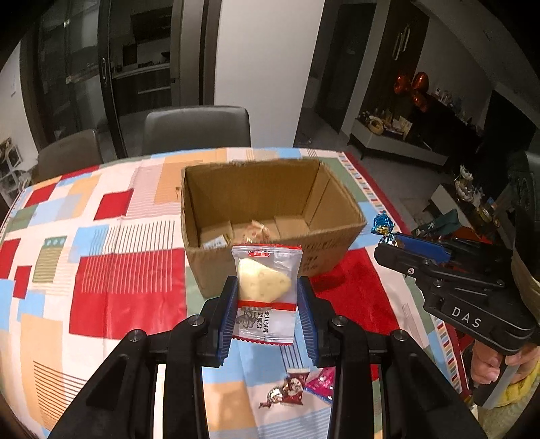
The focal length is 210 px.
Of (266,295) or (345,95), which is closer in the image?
(266,295)

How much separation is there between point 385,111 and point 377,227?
2.781 metres

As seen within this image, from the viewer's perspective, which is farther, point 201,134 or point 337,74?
point 337,74

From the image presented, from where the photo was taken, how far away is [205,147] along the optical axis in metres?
0.631

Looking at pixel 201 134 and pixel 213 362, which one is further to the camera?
pixel 201 134

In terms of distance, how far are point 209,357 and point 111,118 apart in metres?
1.668

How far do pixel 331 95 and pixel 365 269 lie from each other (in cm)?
317.5

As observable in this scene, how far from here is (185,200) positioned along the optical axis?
9.77 inches

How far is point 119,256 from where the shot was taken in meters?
0.335

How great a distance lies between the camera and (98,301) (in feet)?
0.885

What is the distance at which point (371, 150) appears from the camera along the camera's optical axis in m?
2.234

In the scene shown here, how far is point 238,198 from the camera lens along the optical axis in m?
0.359

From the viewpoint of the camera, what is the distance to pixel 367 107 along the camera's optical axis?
203.3 cm

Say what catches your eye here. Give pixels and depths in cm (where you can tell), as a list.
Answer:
- candy [383, 228]: 15.5 cm
- clear snack packet [267, 290]
- open cardboard box [338, 233]: 25.0 cm
- patchwork tablecloth [128, 287]: 30.1 cm

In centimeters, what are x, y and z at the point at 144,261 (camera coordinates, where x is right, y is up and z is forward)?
(-23.2, -5.9, 33.9)

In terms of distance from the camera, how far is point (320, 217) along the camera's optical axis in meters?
0.382

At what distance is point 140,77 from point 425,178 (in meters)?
4.501

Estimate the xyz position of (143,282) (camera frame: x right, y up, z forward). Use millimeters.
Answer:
(-220, -94, 315)
